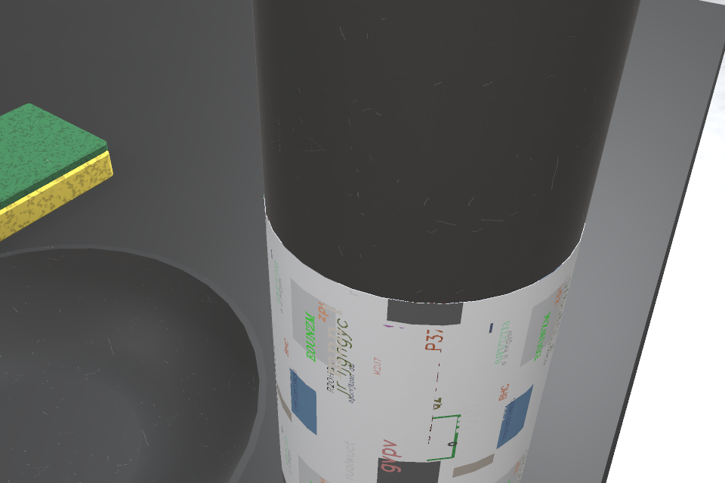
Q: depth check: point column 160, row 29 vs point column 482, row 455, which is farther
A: point column 160, row 29
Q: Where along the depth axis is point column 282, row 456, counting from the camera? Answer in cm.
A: 28.3cm
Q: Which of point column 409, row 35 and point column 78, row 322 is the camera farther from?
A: point column 78, row 322
